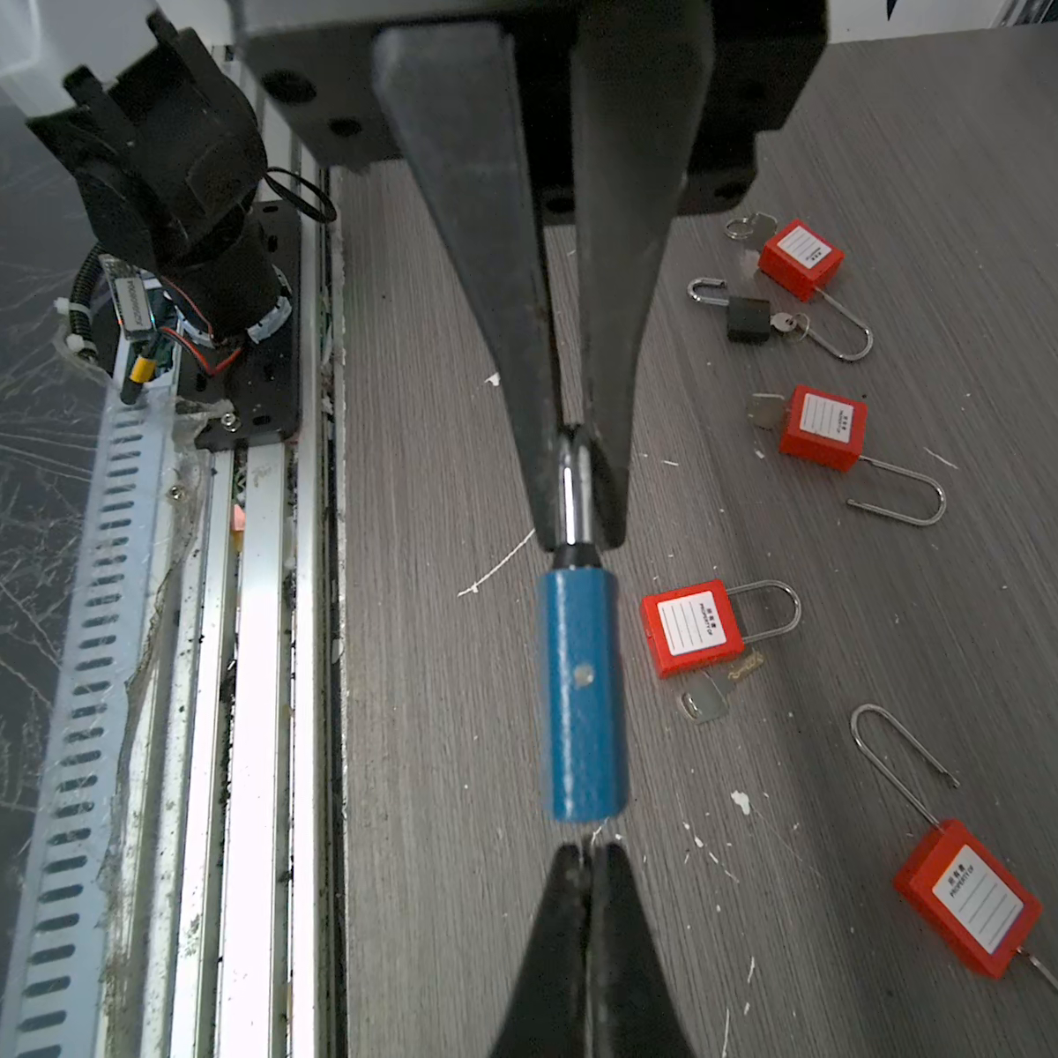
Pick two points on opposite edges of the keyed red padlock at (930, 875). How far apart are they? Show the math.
Actual span ≈ 4.3 cm
Edges: (902, 895), (980, 843)
Span in the image = √((980 - 902)² + (895 - 843)²) = 94 px
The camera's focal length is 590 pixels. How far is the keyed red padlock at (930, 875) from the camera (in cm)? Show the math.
Depth = focal length · actual span / span in the image = 590 · 4.3 / 94 = 27.0 cm
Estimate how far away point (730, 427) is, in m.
0.39
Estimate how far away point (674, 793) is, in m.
0.29
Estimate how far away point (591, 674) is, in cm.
8.8
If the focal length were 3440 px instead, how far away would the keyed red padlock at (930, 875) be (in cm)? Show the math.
Depth = focal length · actual span / span in the image = 3440 · 4.3 / 94 = 157.4 cm
